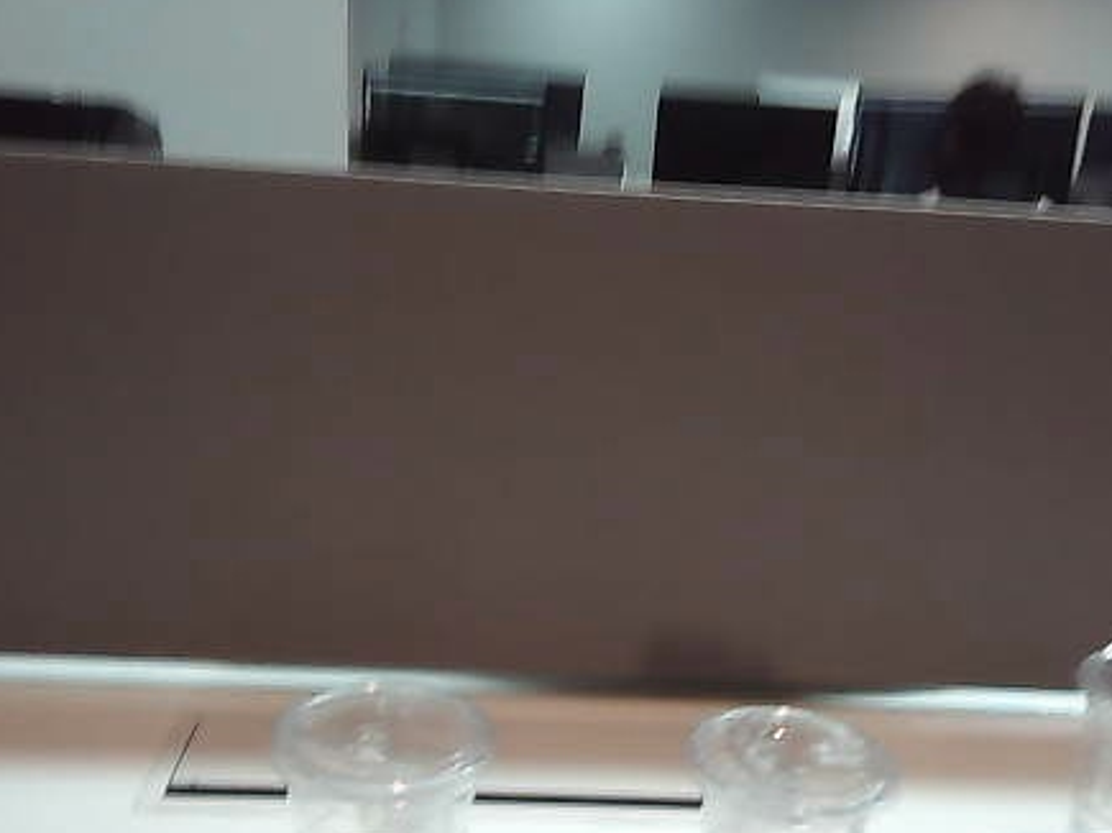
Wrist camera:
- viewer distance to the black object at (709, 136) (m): 2.506
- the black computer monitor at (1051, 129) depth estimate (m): 2.964
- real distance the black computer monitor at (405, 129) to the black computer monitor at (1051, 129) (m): 1.686
